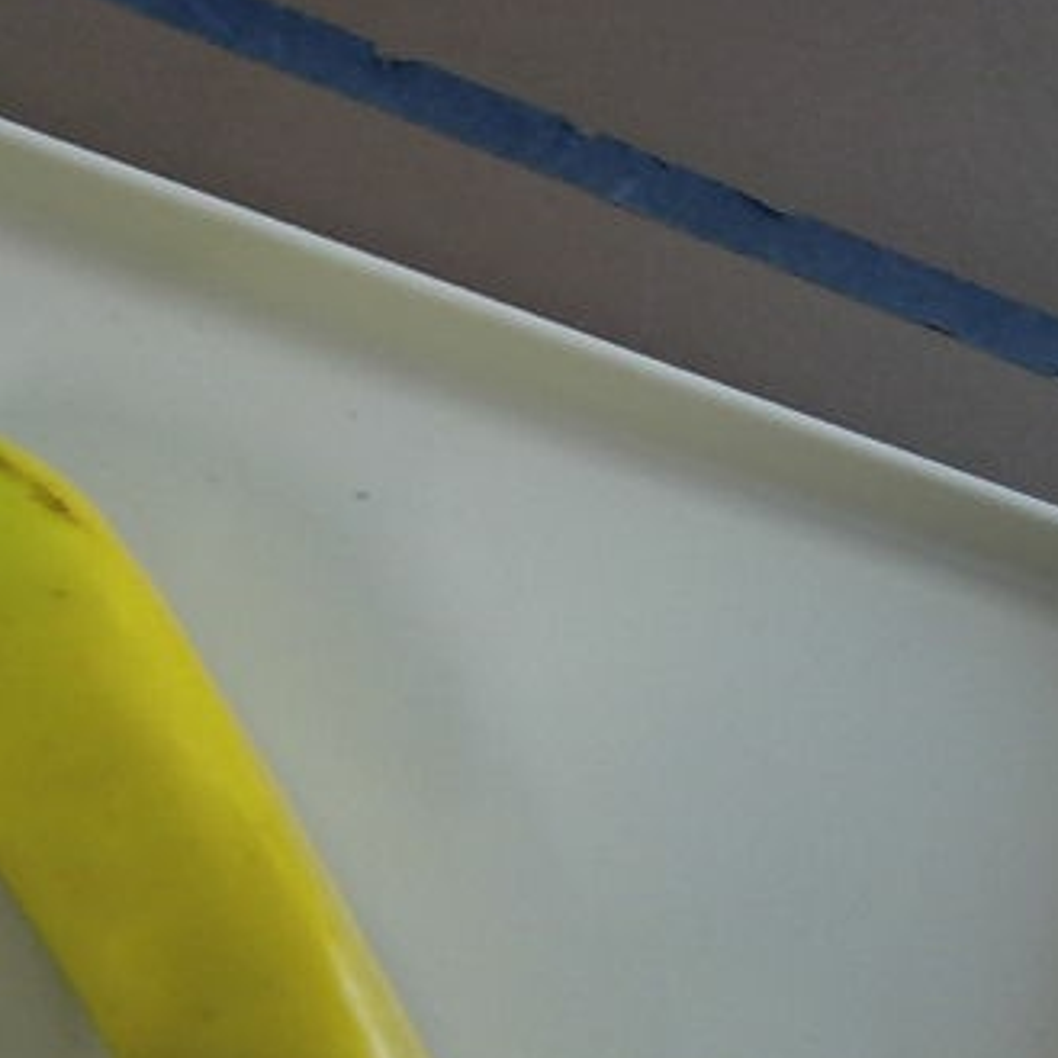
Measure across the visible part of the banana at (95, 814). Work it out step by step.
True span ≈ 3.1 cm
Edge pixels: (2, 873), (239, 725)
Span in the image = √((239 − 2)² + (873 − 725)²) = 279 px
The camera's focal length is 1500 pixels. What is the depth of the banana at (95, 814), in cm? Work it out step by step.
Depth = focal length × true span / span in the image = 1500 × 3.1 / 279 = 16.7 cm
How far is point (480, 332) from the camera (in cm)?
21.2
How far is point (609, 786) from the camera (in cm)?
20.8
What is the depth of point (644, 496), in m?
0.216
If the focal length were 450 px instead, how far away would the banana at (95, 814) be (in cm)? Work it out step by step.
Depth = focal length × true span / span in the image = 450 × 3.1 / 279 = 5.0 cm
